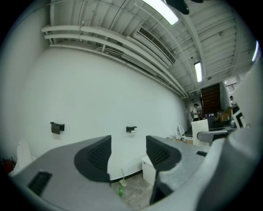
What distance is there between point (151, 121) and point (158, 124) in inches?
10.58

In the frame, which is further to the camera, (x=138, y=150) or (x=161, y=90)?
(x=161, y=90)

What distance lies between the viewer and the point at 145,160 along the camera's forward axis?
879 millimetres

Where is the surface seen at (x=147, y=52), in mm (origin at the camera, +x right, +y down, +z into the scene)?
(348, -1180, 1098)

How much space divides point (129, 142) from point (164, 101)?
5.483 ft

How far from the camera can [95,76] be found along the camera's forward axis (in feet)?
3.065

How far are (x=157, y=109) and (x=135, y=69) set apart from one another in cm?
123.6

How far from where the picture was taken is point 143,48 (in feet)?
3.388

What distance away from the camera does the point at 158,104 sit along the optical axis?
1.701 m

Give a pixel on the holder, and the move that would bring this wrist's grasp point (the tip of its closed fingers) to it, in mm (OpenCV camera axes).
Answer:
[130,129], offset (-19, 367, 937)

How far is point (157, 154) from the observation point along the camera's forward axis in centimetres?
6.4

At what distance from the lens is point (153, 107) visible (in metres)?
1.571

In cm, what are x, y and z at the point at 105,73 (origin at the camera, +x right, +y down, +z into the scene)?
(-48.7, -61.6, 104.9)

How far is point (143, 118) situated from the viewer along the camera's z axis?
1.300 meters

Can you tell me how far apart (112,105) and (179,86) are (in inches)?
105.64

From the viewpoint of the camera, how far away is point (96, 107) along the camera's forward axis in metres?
0.863

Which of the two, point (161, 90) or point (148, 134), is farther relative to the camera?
point (161, 90)

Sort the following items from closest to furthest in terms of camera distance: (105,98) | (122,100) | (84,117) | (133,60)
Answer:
(84,117) → (105,98) → (122,100) → (133,60)
